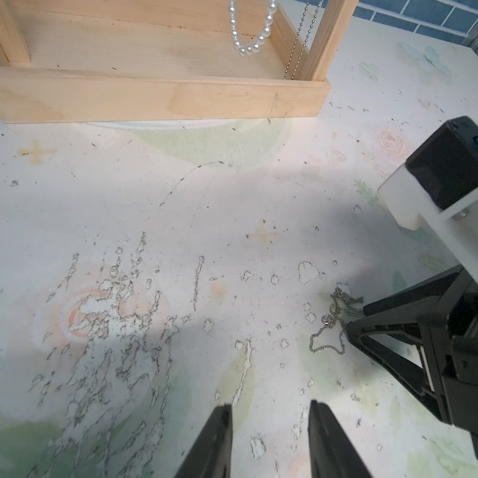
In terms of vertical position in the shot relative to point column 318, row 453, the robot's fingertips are further up.
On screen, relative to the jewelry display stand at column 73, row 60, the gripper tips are lower.
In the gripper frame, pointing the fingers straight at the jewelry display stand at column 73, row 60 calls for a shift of 18cm left and 13cm up.
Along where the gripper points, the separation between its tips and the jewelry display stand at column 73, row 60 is 23cm.
